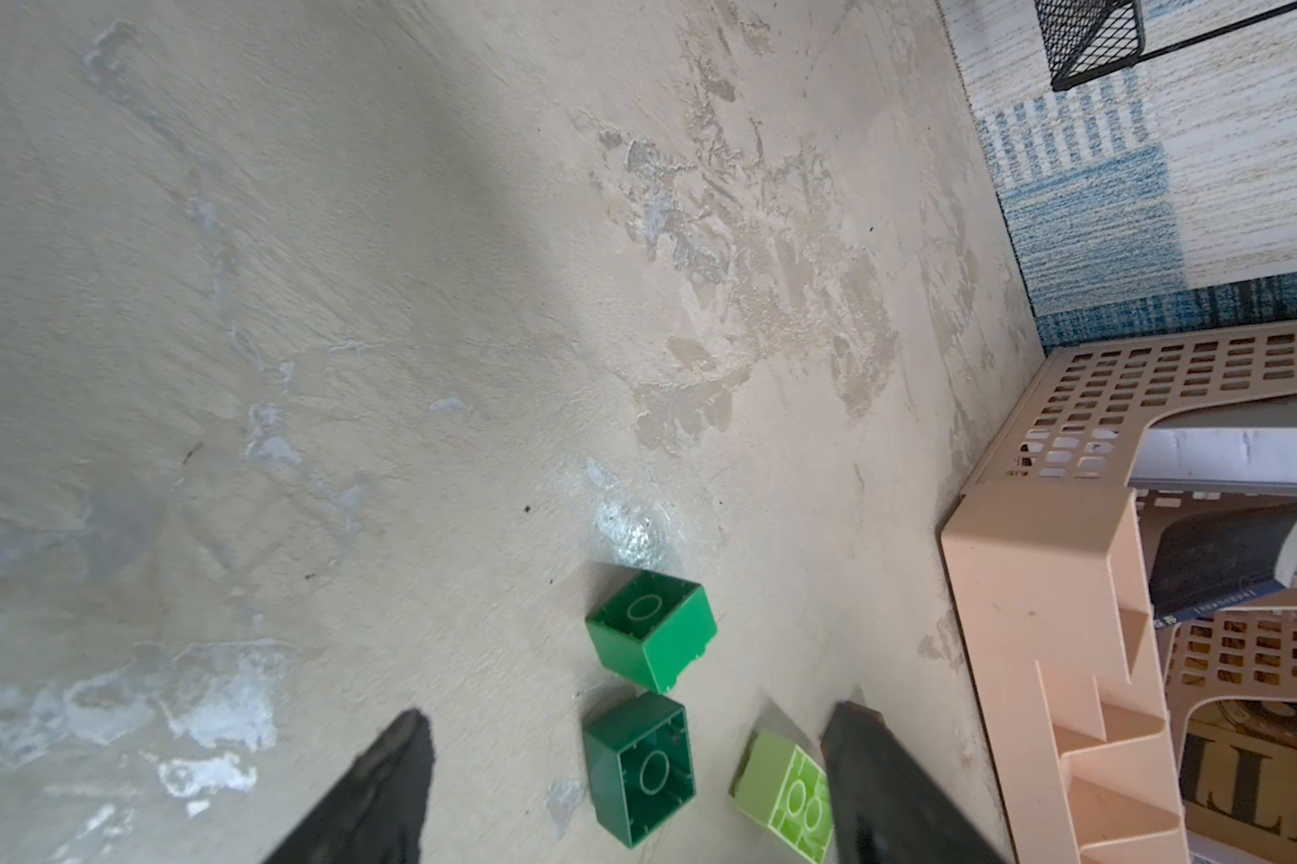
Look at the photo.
- breadth of the dark green lego brick at column 637, row 748 (cm): 3.6
